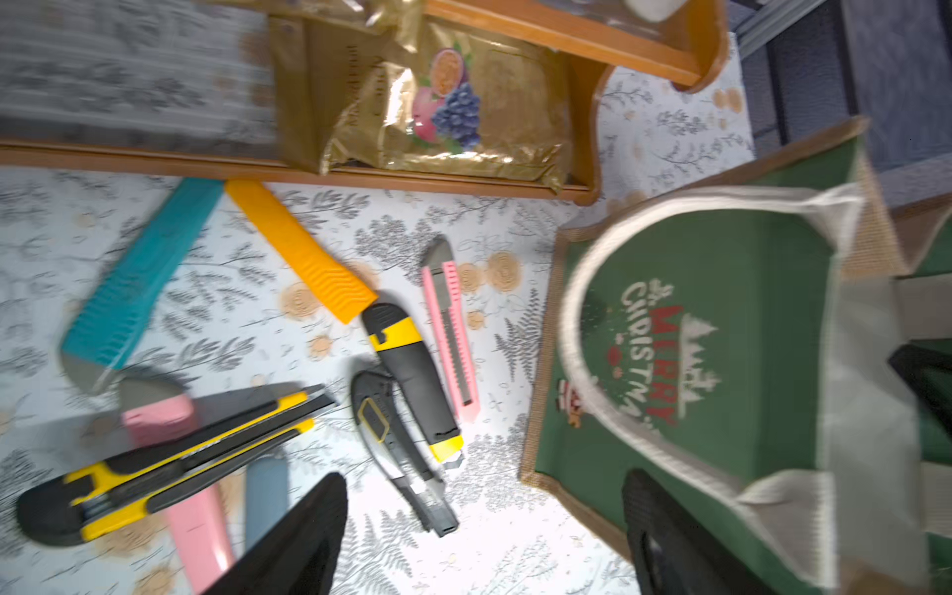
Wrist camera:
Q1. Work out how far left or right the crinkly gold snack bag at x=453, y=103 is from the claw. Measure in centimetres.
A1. Roughly 2.3 centimetres to the left.

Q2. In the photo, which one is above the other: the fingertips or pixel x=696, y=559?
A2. The fingertips appear above pixel x=696, y=559 in the photo.

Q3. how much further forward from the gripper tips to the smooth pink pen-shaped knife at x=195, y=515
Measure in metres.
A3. Approximately 0.081 metres.

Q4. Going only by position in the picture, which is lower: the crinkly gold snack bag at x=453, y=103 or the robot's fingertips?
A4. In the picture, the robot's fingertips appear lower than the crinkly gold snack bag at x=453, y=103.

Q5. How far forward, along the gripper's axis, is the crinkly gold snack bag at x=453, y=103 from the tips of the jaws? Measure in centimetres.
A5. The crinkly gold snack bag at x=453, y=103 is 26.1 centimetres ahead.

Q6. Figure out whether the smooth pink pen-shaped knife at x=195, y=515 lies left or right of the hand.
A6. The smooth pink pen-shaped knife at x=195, y=515? left.

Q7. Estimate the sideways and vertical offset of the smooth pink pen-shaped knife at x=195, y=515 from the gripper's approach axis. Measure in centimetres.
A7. The in-plane displacement from the gripper axis to the smooth pink pen-shaped knife at x=195, y=515 amounts to 20.0 centimetres to the left and 14.6 centimetres down.

